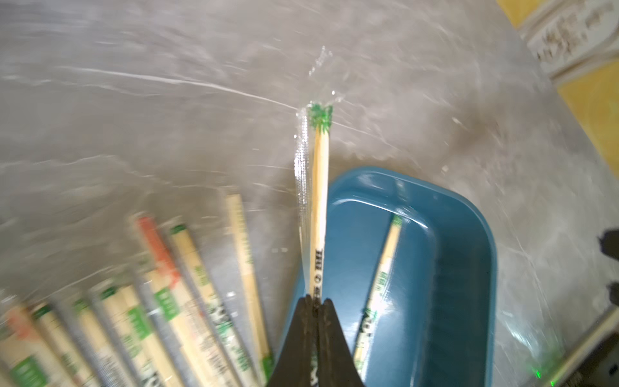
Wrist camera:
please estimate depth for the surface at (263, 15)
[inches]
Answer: 10.6 in.
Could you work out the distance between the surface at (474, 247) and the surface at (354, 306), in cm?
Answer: 13.0 cm.
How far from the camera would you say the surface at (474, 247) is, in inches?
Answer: 8.3 in.
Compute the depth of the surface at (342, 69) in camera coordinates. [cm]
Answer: 27.1 cm.
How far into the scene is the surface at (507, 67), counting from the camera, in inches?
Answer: 12.2 in.
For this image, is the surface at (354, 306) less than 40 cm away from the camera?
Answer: Yes.
